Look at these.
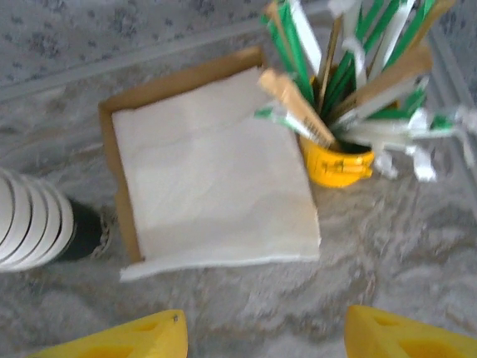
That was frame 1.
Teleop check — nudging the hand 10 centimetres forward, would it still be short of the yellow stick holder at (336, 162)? Yep.
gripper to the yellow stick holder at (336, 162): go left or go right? Right.
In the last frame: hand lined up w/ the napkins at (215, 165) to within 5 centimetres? Nope.
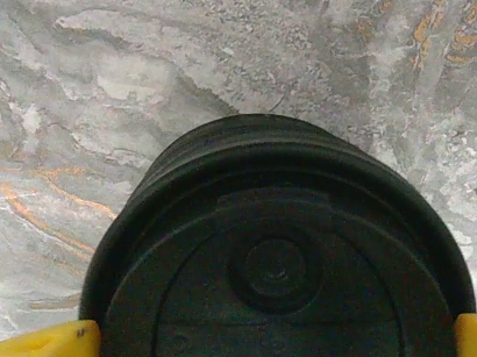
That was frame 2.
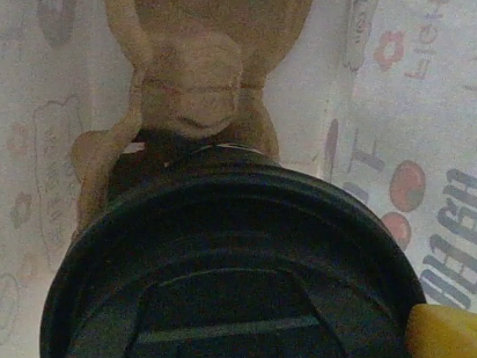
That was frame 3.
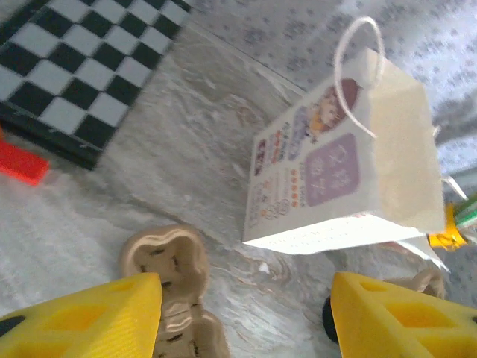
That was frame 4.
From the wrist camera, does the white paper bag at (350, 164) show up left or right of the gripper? Right.
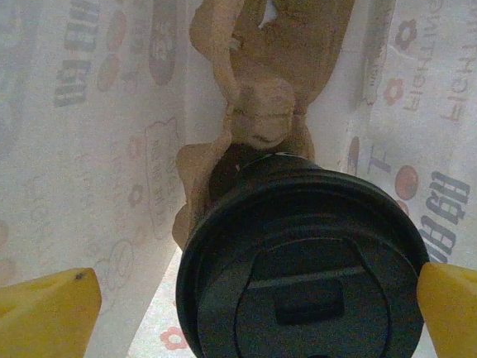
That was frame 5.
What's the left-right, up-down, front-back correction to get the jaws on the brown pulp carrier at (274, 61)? Right 1.1 centimetres, up 4.3 centimetres, forward 13.5 centimetres.
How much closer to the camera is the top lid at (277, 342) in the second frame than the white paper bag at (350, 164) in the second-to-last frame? 23.4 centimetres.
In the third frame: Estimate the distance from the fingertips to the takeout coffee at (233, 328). Around 1.2 centimetres.
